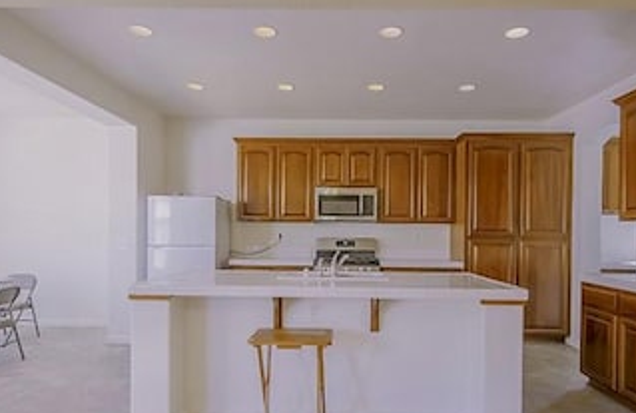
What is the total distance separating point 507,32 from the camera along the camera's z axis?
369 centimetres

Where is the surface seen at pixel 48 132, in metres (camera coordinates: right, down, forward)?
(-3.30, -0.89, 6.33)

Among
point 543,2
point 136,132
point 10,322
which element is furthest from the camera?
point 136,132

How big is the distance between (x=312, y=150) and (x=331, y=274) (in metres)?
2.68

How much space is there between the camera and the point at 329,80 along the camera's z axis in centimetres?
470

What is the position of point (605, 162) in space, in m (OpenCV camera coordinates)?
(3.01, -0.44, 6.13)

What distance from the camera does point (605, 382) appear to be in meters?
3.94

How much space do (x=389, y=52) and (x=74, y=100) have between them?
247 cm

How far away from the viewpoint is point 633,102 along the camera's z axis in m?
3.94

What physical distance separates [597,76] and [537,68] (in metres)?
0.64

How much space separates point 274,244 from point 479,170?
2.34 metres

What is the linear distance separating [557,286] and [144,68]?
15.0ft

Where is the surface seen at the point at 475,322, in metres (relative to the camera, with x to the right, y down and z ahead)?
(0.92, 0.70, 3.26)

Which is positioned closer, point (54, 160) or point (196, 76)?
point (196, 76)

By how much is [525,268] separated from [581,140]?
4.63 ft

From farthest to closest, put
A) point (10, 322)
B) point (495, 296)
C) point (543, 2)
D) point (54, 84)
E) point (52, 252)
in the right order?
point (52, 252)
point (10, 322)
point (54, 84)
point (495, 296)
point (543, 2)

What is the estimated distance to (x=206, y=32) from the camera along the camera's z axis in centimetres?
356

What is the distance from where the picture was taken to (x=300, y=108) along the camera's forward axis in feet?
18.7

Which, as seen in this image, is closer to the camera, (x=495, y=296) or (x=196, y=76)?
(x=495, y=296)

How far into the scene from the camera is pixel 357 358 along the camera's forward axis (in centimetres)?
336

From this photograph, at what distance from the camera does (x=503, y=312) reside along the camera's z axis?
10.2 ft

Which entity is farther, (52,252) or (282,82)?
(52,252)

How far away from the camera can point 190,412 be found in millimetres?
3262
